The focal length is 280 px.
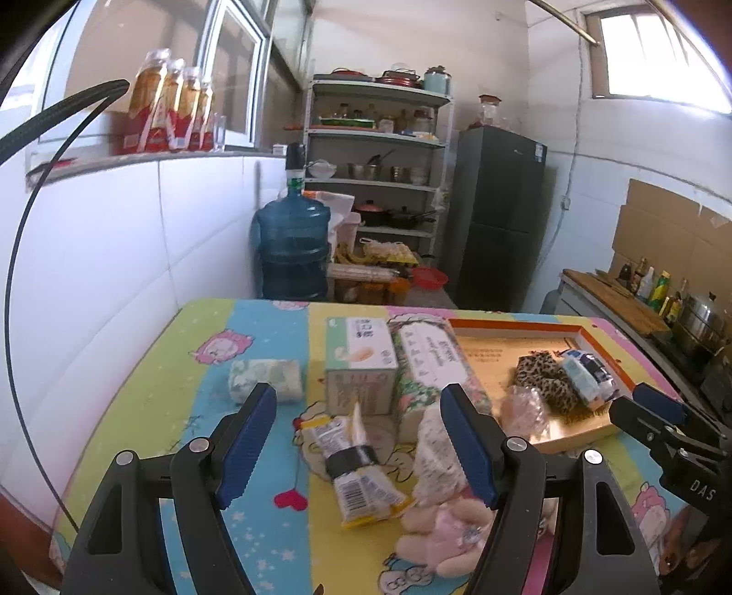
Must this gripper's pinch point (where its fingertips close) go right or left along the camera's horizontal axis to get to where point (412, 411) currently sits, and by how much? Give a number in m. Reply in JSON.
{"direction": "right", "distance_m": 0.043}

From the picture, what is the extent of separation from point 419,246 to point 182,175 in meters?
1.958

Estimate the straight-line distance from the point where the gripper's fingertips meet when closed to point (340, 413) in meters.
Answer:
0.154

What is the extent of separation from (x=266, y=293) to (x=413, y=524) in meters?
1.001

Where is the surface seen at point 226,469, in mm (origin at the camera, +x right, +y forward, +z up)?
(-38, 65, -44)

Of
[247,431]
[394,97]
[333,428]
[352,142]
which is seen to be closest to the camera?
[247,431]

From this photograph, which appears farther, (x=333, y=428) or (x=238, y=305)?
(x=238, y=305)

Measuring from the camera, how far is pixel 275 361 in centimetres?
30.7

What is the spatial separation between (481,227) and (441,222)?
47.1 cm

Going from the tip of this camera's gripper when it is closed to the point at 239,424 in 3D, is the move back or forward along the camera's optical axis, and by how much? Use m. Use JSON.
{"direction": "back", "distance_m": 0.047}

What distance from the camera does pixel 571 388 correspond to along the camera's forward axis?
28.3 centimetres

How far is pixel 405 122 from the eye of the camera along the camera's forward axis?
1.831 meters

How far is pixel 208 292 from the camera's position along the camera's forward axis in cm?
58.4

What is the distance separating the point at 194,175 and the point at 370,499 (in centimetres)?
59.9

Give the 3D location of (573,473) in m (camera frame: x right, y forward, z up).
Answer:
(0.066, 0.058, -0.050)

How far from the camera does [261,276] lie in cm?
106.2

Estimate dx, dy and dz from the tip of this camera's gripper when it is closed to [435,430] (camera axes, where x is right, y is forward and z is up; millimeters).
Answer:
(51, 46, -45)

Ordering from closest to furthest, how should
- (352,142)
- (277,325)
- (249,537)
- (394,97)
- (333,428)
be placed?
(249,537)
(333,428)
(277,325)
(394,97)
(352,142)

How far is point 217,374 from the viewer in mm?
306

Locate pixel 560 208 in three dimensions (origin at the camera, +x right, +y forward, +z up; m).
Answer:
(1.514, 1.641, 0.801)

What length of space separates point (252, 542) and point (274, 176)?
4.152ft

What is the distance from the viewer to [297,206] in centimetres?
91.5

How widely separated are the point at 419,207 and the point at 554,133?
1383 mm

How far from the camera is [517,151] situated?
1.486 meters

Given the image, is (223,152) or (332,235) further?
(332,235)

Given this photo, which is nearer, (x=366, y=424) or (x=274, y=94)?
(x=366, y=424)

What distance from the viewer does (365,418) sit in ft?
0.899
